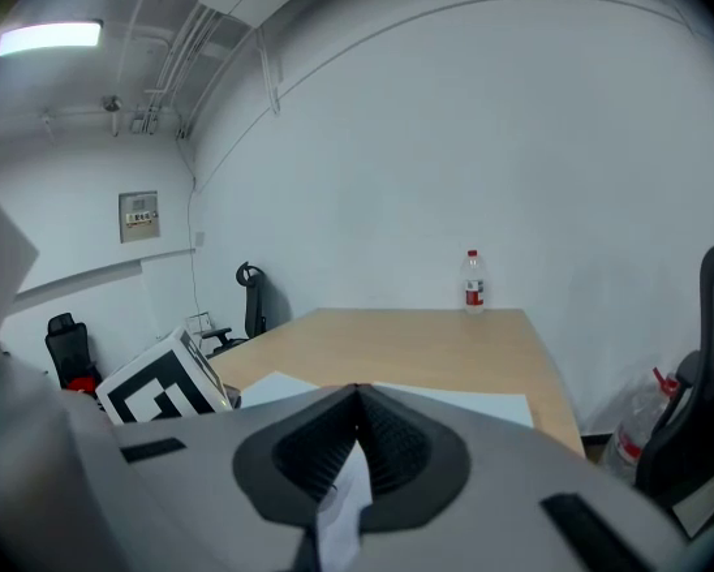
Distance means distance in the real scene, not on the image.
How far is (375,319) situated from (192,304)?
7.588ft

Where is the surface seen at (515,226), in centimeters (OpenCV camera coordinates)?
(54.1, -20.7, 54.6)

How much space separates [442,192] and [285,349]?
0.80 metres

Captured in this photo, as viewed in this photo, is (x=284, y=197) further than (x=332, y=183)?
Yes

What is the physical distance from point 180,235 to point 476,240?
2745 millimetres

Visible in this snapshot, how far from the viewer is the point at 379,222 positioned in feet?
2.65

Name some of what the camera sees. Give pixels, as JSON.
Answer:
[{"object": "sheet", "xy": [343, 512]}]

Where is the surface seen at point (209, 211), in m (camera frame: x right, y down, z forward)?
(-1.537, -0.771, 1.695)

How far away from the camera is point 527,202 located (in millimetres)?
505

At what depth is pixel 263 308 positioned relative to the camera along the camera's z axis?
4.822 feet

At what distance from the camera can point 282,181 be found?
1055 mm

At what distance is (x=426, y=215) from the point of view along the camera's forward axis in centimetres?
70.4

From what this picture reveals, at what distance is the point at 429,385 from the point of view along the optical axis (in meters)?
0.36

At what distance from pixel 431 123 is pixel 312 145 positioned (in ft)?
2.00

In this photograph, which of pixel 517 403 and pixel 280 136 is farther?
pixel 280 136

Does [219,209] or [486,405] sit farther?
[219,209]

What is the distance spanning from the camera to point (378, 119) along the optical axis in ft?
2.26

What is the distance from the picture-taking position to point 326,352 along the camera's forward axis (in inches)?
22.88
